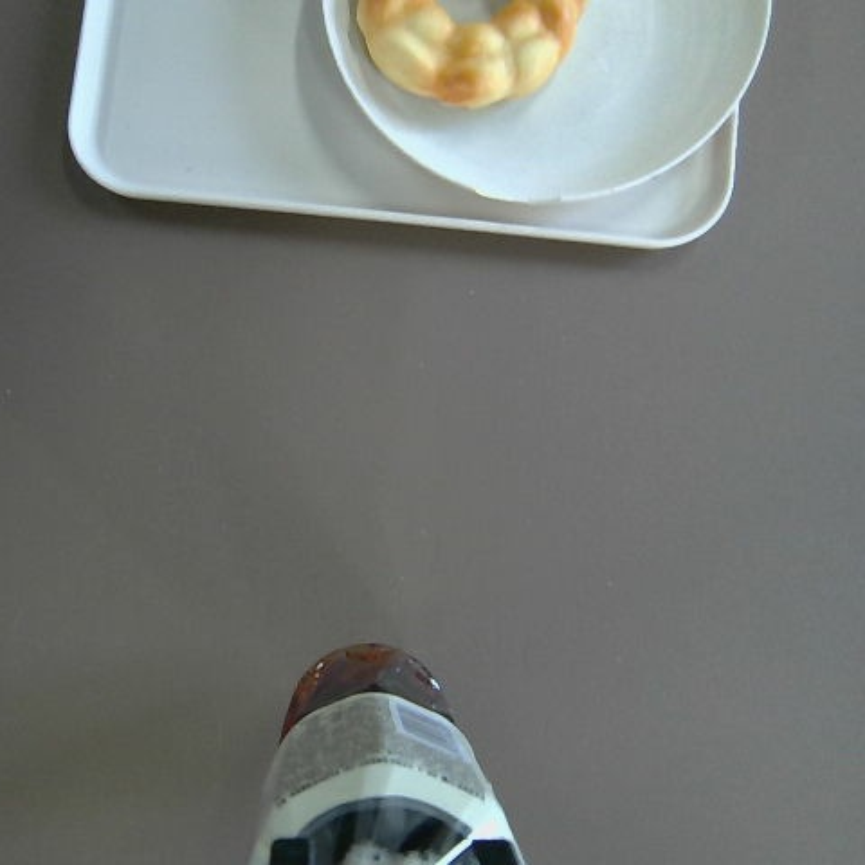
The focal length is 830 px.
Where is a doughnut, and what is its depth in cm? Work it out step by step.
Position in the image: (471, 35)
Endpoints: (370, 54), (564, 54)
Size in pixels = 564 - 370 = 194 px
True size ≈ 8.6 cm
Distance = focal length * true size / size in pixels = 830 * 8.6 / 194 = 36.8 cm
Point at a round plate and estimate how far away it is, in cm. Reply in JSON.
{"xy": [640, 134], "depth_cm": 38.0}
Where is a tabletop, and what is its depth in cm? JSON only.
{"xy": [11, 541], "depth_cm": 38.5}
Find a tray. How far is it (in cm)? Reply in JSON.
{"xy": [193, 116], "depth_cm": 39.9}
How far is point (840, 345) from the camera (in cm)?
37.8
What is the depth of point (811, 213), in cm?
38.4
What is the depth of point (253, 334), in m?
0.39
